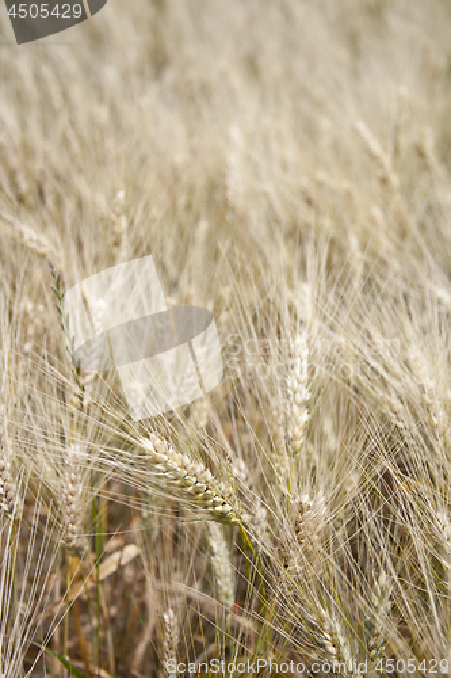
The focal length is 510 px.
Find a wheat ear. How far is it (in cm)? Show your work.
Position in the image: (192, 480)
Edges: (142, 438), (240, 521)
Apparent size = sqrt((240 - 142)^2 + (521 - 438)^2) = 128 px
Actual size ≈ 7.0 cm
Distance from the camera = focal length * actual size / apparent size = 510 * 7.0 / 128 = 27.9 cm
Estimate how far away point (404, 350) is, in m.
0.379
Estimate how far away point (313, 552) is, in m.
0.299
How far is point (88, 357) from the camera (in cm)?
32.2
